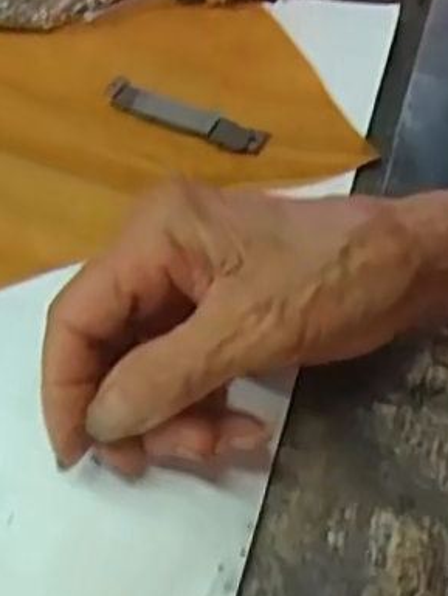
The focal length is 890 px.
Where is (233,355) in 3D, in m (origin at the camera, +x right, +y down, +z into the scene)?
(0.002, 0.014, 0.233)

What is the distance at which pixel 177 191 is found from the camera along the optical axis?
0.24 meters

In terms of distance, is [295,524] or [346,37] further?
[346,37]

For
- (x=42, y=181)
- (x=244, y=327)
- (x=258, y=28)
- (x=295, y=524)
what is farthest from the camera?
(x=258, y=28)

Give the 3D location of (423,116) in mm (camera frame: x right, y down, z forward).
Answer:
(79, -72, 356)

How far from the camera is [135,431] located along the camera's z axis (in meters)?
0.25

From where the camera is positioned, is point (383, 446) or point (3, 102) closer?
point (383, 446)

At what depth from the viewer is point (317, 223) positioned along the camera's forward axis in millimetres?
246

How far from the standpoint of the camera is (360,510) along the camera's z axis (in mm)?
283

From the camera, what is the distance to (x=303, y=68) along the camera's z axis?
1.206 ft

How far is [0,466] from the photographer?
276mm

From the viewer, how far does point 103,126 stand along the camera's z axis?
1.159 ft

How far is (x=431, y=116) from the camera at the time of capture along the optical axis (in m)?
0.36

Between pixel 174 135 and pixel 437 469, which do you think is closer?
pixel 437 469

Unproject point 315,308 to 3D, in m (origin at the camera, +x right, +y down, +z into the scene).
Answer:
(0.023, 0.002, 0.235)

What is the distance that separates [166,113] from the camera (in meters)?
0.35

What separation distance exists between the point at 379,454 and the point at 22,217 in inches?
5.83

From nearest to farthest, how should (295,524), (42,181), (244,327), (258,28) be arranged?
(244,327) < (295,524) < (42,181) < (258,28)

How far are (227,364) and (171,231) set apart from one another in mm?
39

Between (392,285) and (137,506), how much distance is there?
0.10 meters

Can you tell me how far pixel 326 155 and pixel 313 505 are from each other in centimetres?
13.4

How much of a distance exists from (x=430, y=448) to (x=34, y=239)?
0.15 m

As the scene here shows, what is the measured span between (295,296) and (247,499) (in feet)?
0.25
